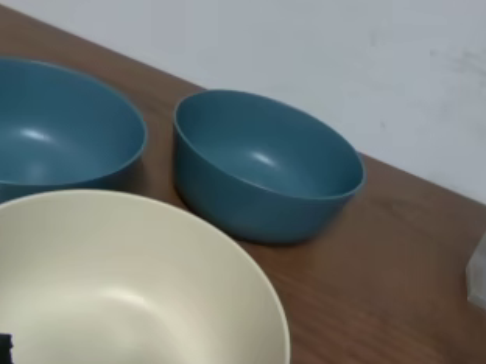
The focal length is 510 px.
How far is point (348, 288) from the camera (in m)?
0.399
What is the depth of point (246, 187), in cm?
35.4
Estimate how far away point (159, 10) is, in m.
0.620
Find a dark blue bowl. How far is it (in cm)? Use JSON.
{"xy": [268, 170], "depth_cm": 50.1}
